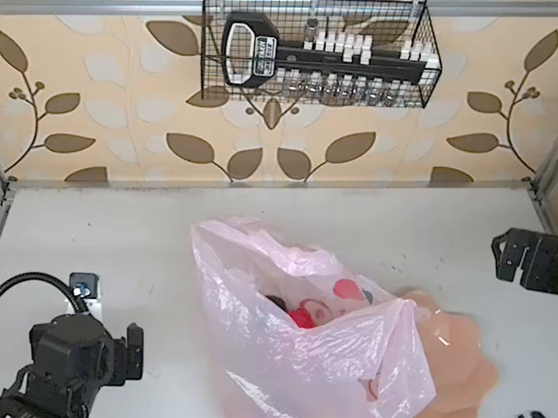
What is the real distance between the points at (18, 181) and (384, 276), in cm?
81.3
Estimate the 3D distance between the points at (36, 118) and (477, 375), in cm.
93.9
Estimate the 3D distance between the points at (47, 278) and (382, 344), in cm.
41.4
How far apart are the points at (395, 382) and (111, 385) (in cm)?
35.2
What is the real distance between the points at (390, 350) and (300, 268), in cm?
15.5
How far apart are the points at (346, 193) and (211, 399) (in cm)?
56.6
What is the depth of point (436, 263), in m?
1.100
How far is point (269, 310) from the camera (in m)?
0.734
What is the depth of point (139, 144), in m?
1.185
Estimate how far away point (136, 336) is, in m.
0.724
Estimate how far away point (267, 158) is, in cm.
121.3
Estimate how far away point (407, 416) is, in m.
0.717
